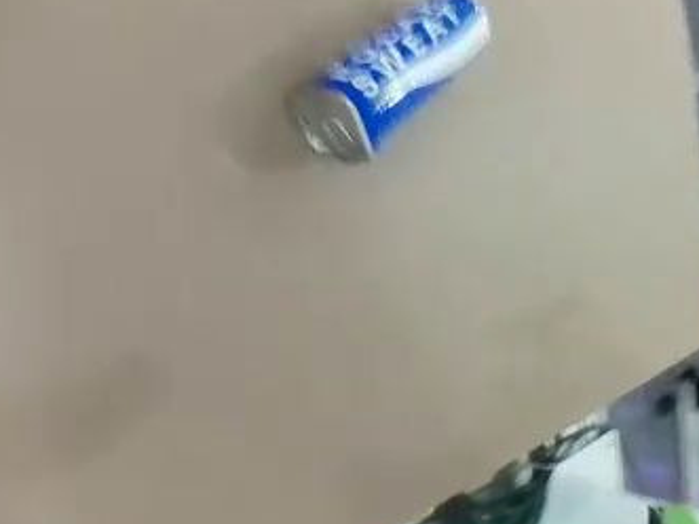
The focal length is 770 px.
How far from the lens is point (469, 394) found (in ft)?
1.917

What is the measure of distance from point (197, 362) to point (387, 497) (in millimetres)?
186

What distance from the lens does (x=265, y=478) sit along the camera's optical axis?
438 millimetres

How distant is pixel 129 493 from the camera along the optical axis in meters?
0.374

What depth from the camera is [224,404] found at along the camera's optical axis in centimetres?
42.2

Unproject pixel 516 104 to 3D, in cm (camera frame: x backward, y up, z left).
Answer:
(-64.9, 13.9, -14.3)

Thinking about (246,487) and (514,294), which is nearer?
(246,487)

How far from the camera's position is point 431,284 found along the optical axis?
555 millimetres

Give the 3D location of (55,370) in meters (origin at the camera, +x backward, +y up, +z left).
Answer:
(-0.350, -0.050, 0.142)

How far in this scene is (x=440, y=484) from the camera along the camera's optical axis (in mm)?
554

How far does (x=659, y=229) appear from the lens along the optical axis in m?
0.834

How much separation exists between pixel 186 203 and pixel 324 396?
0.151 meters

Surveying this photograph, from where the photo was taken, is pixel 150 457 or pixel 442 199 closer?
pixel 150 457

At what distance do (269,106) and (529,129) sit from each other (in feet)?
0.956

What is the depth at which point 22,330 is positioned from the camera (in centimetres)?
33.9

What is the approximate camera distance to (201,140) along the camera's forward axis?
1.370ft

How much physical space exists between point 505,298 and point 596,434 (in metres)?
0.255

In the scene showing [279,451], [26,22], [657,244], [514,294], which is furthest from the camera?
[657,244]

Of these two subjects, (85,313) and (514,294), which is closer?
(85,313)

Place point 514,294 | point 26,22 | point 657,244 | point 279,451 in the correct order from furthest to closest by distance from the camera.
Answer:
point 657,244 → point 514,294 → point 279,451 → point 26,22

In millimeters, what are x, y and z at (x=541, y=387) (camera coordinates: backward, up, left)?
(-663, -111, -171)

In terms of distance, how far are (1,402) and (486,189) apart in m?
0.412

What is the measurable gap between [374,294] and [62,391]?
228 millimetres
